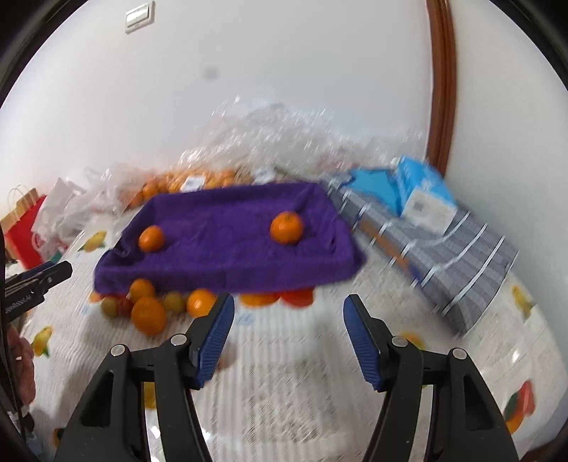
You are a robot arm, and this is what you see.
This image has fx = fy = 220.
Q1. For this image, determine the depth of pixel [212, 260]. Use centimetres. Leave out the unit.
A1. 27.5

Q2. From this vantage point, how far off is pixel [365, 293] in centimetres? Leave out the unit.
A2. 23.3

Q3. Tell me the distance between pixel [365, 293] and pixel [147, 334]. Use centimetres. Leave out the unit.
A3. 25.0

Q4. What's the camera's distance to pixel [399, 148] in centimetres? Leave out the unit.
A4. 48.4

Q5. Please identify which of pixel [147, 334] and pixel [121, 118] is nearest the camera.
A5. pixel [147, 334]

Q6. Which one is farther, camera-wise: pixel [474, 258] or pixel [260, 191]?
A6. pixel [260, 191]

